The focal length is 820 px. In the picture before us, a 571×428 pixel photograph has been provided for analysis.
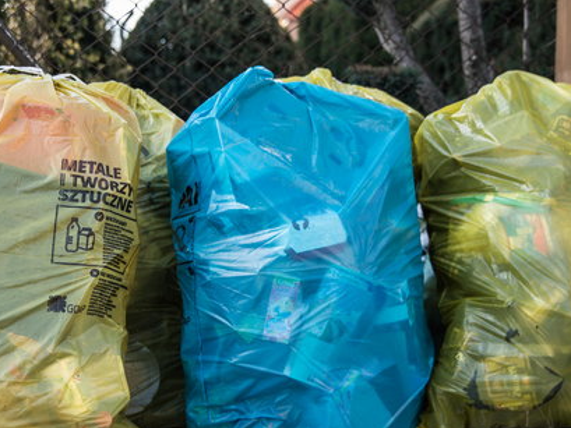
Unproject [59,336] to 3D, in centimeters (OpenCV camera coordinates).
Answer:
(-43, 23, 153)

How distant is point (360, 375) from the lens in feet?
5.63

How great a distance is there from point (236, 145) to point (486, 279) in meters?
0.63

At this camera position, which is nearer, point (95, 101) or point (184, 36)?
point (95, 101)

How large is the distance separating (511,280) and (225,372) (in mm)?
653

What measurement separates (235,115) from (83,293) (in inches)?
20.1

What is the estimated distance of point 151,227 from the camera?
2006 millimetres

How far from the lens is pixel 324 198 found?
1.74 m

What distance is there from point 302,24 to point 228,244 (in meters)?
3.13

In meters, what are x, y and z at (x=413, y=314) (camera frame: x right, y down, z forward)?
(0.28, 0.22, 1.83)

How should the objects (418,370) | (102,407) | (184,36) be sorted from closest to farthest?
(102,407), (418,370), (184,36)

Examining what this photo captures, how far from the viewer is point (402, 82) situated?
302cm

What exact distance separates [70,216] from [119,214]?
4.5 inches

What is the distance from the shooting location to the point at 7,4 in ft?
9.16

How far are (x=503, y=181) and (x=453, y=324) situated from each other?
342 mm

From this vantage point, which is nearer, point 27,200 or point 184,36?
point 27,200

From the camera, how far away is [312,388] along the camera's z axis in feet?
5.48

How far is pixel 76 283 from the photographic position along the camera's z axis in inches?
62.4

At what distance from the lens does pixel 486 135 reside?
6.29ft

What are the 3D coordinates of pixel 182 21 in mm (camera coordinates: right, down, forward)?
(-559, -1041, 4377)

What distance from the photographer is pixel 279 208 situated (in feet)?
5.62

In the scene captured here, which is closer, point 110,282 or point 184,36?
point 110,282

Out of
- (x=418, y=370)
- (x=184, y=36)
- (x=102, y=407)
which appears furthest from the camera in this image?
(x=184, y=36)
